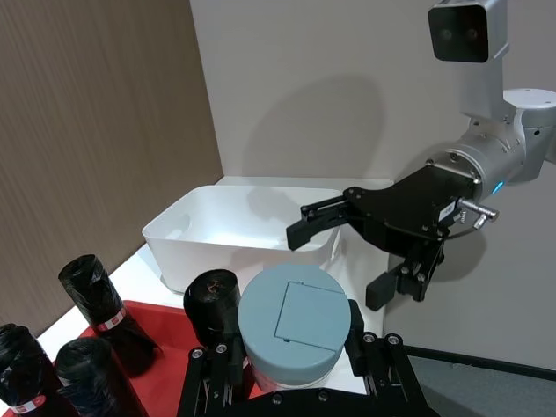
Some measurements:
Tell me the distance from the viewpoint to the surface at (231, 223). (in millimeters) I'd say 702 mm.
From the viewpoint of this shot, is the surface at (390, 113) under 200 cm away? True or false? true
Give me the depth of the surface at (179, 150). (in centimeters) Roughly 83.5 cm.
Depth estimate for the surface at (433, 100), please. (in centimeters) Close to 79.3 cm.
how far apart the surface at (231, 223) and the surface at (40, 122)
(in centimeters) 36.0 cm or so.
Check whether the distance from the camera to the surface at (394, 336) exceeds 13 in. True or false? false
